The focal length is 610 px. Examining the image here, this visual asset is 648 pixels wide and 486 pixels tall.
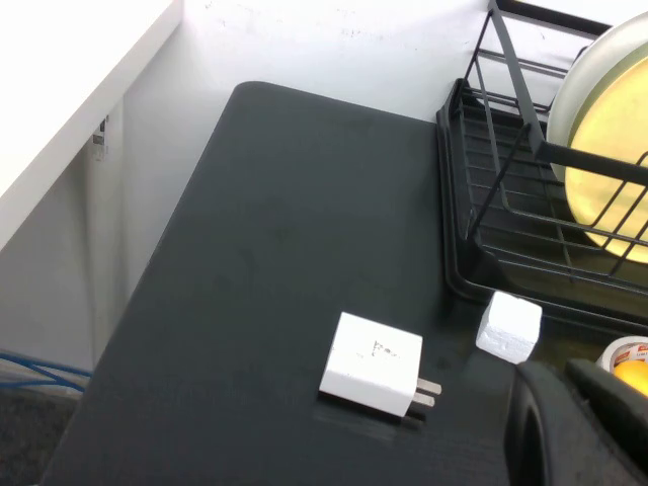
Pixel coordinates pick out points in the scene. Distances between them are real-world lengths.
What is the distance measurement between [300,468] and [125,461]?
0.088 meters

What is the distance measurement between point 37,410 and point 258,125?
0.805 metres

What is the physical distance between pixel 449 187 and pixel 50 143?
1.107 ft

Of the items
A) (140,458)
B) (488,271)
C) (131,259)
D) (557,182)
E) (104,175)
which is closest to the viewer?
(140,458)

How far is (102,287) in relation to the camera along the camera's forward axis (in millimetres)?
842

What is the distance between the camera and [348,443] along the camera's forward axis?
341mm

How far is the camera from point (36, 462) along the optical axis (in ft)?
3.472

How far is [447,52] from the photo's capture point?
67.8 cm

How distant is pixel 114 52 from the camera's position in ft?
1.771

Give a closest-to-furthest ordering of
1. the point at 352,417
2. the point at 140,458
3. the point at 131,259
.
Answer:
the point at 140,458 < the point at 352,417 < the point at 131,259

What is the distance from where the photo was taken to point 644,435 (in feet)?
0.280

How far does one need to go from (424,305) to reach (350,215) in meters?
0.114

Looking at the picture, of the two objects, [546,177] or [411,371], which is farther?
[546,177]

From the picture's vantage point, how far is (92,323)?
91.7 centimetres

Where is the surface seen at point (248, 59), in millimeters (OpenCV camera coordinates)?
(-81, -219, 698)

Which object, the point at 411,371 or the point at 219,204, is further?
the point at 219,204

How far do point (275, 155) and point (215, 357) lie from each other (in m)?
0.258

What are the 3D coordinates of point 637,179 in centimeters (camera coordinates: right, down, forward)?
(19.5, -4.4, 37.8)

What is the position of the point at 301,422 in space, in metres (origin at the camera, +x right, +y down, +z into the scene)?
(-0.011, 0.097, 0.345)

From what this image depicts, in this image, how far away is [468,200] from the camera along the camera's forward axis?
0.534 metres

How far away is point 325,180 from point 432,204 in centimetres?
10.2

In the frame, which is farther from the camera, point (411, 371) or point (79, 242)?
point (79, 242)

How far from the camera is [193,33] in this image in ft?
2.253
